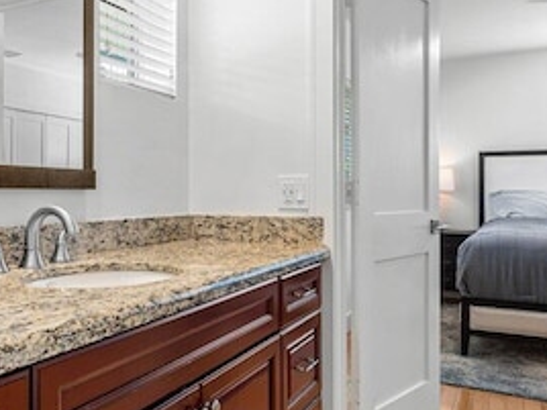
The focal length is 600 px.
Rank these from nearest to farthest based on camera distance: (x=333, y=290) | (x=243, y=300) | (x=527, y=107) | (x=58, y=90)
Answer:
1. (x=243, y=300)
2. (x=58, y=90)
3. (x=333, y=290)
4. (x=527, y=107)

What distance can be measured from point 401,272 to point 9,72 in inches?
65.1

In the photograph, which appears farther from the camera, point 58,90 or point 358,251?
point 358,251

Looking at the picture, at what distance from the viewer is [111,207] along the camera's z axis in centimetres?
193

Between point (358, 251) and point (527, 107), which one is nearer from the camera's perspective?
point (358, 251)

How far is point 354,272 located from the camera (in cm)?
218

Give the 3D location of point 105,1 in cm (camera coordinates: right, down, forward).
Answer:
(-57, -68, 191)

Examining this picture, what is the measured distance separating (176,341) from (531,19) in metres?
4.89

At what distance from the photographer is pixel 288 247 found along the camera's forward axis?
209 centimetres

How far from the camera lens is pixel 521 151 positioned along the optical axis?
6292 mm

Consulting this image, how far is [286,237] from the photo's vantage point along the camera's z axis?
2.18m

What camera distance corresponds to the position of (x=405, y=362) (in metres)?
2.50

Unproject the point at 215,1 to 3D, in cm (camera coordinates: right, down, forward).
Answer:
(-24, -80, 231)

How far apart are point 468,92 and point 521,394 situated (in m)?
3.96

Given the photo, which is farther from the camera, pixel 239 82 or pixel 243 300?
pixel 239 82

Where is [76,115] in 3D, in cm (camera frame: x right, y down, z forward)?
(-61, -28, 176)

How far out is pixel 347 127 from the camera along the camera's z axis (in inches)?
85.4

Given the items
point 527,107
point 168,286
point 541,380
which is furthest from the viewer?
point 527,107

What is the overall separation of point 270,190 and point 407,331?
32.8 inches

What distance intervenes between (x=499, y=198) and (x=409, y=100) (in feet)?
12.6

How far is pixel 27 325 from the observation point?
0.80 meters

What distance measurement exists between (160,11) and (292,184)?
82cm

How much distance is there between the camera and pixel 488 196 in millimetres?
6280
